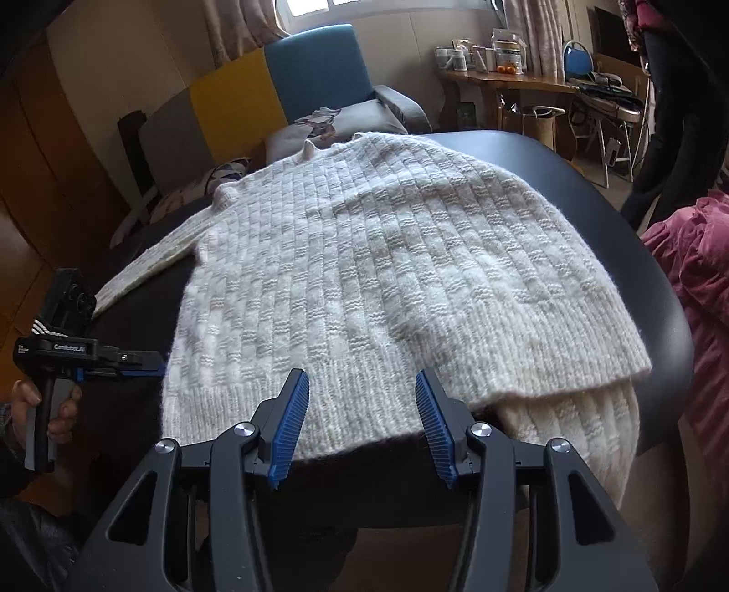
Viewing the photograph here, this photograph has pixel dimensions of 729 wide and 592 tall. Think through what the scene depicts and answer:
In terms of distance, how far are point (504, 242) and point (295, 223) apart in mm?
230

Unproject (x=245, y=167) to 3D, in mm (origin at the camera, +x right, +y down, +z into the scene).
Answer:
(-467, -548, 975)

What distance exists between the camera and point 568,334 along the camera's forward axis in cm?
14.6

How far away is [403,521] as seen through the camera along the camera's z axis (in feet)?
0.436

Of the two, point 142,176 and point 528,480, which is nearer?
point 528,480

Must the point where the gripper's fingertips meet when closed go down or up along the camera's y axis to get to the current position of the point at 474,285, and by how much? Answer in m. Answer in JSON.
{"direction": "up", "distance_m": 0.048}

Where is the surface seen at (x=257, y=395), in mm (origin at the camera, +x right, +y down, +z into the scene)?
(-76, 68, 189)

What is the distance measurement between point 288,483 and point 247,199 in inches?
16.05

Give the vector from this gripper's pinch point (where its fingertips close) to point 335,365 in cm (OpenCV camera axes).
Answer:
(-1.9, 0.7, 6.3)

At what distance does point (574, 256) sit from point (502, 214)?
0.256 ft

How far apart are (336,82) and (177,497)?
1216 millimetres

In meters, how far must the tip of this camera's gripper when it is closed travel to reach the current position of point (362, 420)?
0.052

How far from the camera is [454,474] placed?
0.081m

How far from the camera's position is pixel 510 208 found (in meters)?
0.225

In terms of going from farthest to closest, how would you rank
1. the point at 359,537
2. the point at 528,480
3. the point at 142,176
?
1. the point at 142,176
2. the point at 359,537
3. the point at 528,480

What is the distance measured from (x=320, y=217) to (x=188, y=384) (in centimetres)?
22.3

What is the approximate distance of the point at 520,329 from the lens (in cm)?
15.8

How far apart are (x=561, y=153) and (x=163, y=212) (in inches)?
68.78

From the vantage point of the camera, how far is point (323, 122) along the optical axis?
82.4cm

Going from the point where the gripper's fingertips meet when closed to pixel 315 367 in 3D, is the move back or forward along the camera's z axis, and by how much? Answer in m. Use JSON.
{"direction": "forward", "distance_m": 0.065}

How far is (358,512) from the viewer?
0.465ft

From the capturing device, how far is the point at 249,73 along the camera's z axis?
77.4 cm

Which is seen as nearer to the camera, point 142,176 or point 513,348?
point 513,348

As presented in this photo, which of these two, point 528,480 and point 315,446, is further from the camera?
point 315,446

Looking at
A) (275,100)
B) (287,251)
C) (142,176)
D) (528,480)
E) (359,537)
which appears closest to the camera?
(528,480)

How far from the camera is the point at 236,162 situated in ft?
3.127

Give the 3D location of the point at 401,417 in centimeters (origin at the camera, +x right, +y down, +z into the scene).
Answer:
(2.5, 7.0, 15.9)
